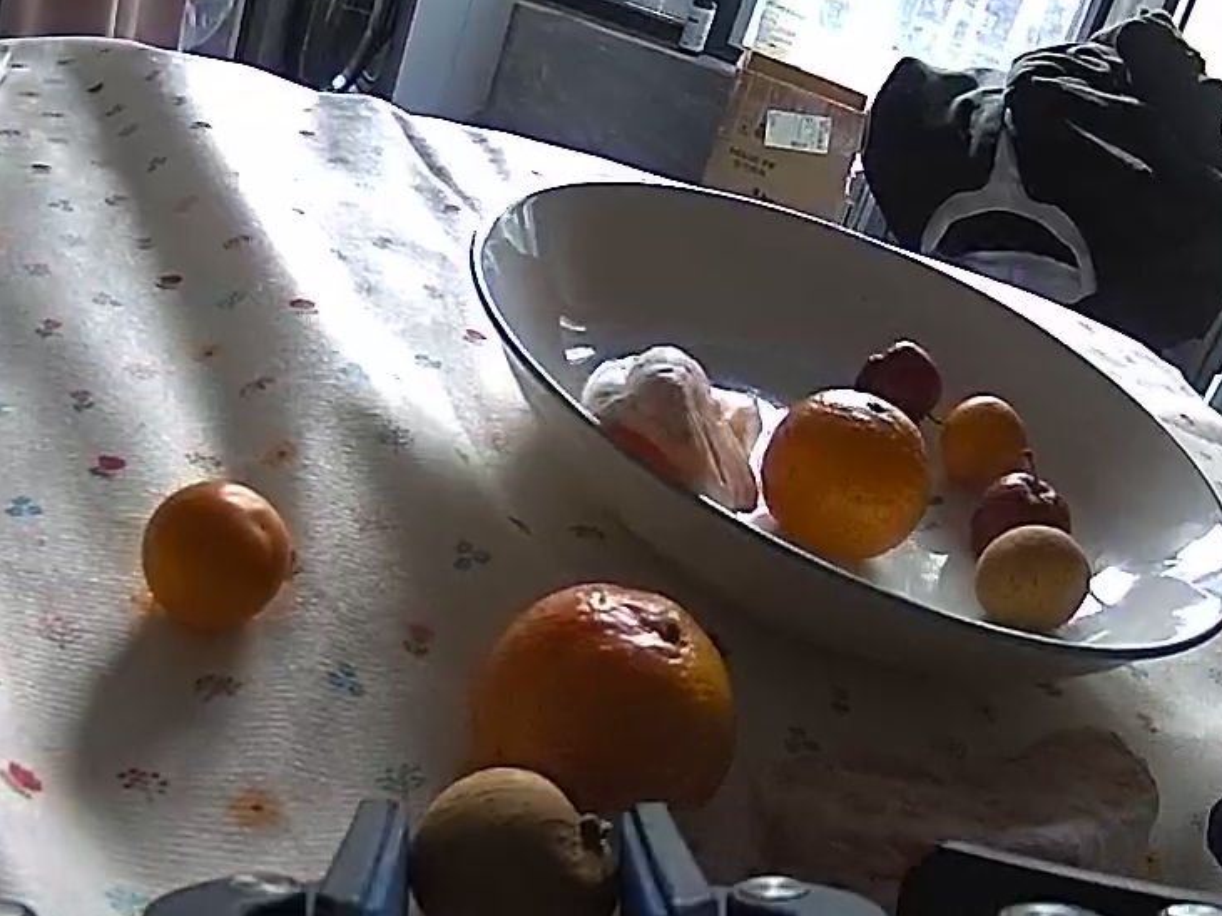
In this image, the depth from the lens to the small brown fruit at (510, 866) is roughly 13 centimeters.
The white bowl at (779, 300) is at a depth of 36 centimeters.
